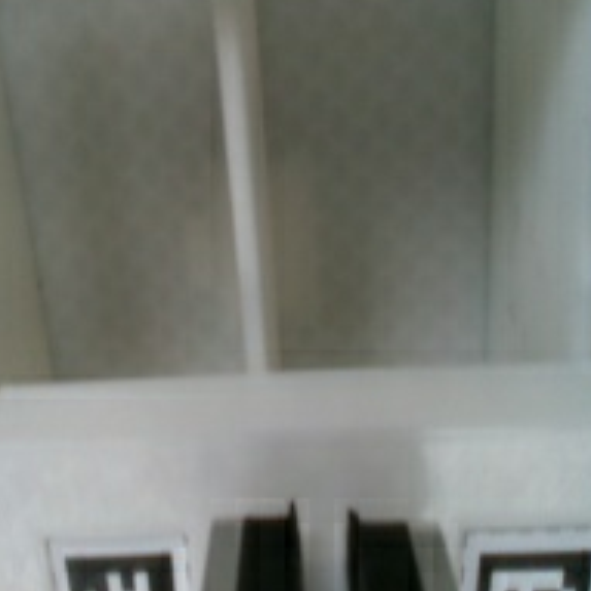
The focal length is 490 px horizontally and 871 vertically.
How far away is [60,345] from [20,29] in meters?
0.048

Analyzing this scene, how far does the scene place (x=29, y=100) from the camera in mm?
124

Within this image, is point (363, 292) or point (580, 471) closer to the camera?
point (580, 471)

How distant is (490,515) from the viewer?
106mm

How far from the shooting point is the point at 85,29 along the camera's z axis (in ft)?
0.396

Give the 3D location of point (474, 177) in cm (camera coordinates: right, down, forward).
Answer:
(4.7, -1.7, 12.9)

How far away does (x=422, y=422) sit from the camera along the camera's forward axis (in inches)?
4.07

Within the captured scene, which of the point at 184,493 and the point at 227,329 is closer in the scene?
the point at 184,493

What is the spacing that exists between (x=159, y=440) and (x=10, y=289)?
54 mm

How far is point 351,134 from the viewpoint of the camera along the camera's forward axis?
4.96 inches

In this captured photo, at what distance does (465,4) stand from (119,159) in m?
0.090

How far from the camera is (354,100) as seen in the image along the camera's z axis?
0.124m

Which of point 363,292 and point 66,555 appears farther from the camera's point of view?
point 363,292

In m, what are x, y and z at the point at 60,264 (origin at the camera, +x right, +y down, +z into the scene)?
(-0.064, -0.005, 0.133)

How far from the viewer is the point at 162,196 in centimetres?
12.9

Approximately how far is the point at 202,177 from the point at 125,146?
2.0 cm

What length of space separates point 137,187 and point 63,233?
2.2 centimetres

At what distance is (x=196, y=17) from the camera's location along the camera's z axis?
4.73 inches

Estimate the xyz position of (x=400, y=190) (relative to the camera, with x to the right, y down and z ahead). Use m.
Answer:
(0.028, -0.016, 0.129)

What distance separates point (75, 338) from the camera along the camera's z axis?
13.8 centimetres
